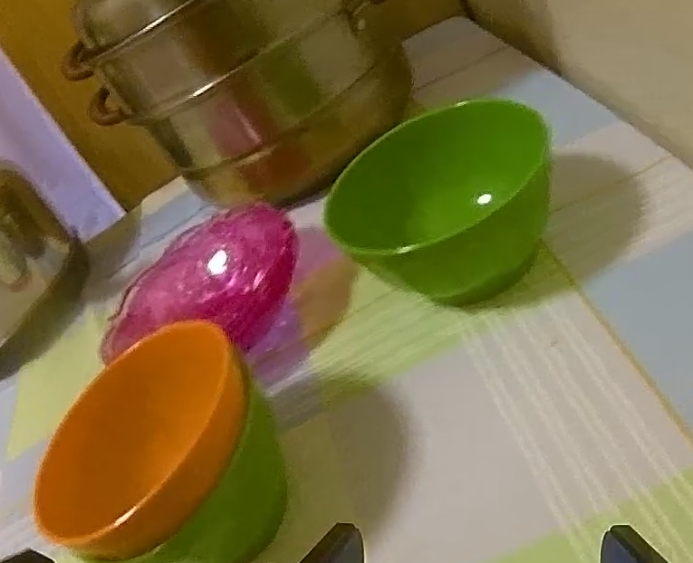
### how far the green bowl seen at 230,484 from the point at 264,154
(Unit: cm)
33.9 cm

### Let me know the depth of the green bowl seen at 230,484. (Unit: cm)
31.8 cm

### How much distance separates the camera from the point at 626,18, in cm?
42.0 cm

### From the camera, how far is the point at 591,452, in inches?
12.2 in

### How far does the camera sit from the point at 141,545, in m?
0.301 m

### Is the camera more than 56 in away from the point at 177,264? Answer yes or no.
no

